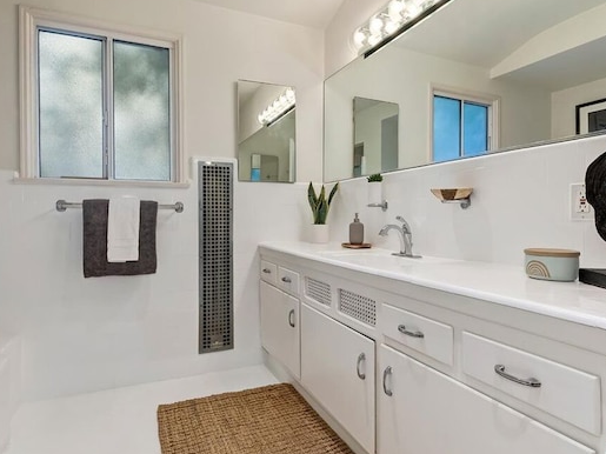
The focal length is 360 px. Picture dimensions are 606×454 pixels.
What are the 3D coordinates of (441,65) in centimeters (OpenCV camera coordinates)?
(70, -82, 186)

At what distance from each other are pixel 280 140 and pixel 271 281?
103 cm

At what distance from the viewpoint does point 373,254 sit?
1.95 metres

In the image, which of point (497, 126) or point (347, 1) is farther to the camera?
point (347, 1)

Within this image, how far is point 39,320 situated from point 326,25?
2.75m

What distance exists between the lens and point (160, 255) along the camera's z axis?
7.39 feet

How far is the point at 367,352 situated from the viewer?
1389mm

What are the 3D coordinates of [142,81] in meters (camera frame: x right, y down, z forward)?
(-1.04, -0.94, 2.27)

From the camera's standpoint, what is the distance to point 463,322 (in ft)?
3.34

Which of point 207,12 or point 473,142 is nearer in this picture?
point 473,142

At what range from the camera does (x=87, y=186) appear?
2.05 meters

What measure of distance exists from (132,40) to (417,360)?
2.38 metres

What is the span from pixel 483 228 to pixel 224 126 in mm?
1695

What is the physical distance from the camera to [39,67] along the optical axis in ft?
6.61

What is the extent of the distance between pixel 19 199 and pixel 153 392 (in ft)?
4.43

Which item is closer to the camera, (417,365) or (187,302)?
(417,365)

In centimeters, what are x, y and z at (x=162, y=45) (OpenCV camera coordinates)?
(-91, -117, 228)

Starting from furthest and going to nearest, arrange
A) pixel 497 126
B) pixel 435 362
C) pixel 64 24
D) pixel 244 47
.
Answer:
1. pixel 244 47
2. pixel 64 24
3. pixel 497 126
4. pixel 435 362

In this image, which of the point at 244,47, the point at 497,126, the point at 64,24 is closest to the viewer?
the point at 497,126

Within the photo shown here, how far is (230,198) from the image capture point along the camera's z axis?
2435 mm

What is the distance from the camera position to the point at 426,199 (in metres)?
1.89

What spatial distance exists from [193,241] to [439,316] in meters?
1.69

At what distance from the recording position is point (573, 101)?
4.36ft
